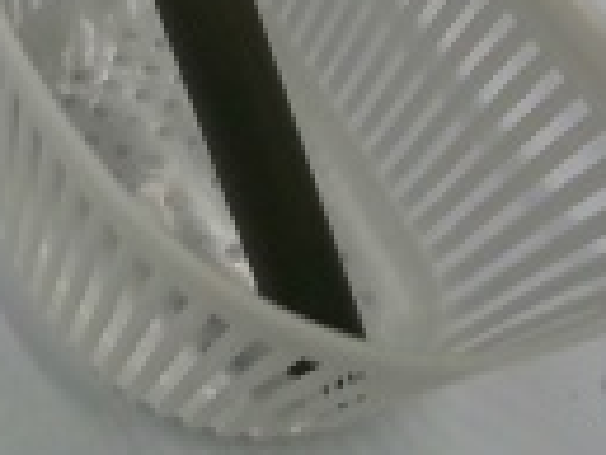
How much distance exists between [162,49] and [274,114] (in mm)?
90

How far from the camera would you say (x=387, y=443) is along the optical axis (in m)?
0.243

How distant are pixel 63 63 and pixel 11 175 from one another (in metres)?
0.058

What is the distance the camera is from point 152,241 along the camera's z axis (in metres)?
0.150

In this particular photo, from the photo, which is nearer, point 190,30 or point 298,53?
point 190,30

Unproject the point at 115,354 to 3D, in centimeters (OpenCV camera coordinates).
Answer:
(-3.7, 2.5, 20.1)

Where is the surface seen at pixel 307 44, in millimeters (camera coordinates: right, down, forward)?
(0, -44, 250)

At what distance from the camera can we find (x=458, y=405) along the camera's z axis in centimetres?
25.1

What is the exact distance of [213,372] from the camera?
0.186 meters

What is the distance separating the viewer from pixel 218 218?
24.5cm

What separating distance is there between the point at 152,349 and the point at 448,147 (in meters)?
0.079

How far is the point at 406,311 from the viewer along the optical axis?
0.247m

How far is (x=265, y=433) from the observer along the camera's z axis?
0.229 metres

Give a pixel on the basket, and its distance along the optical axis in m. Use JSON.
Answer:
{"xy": [462, 208], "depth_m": 0.235}

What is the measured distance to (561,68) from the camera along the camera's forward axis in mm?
199

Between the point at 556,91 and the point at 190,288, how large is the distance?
85 millimetres
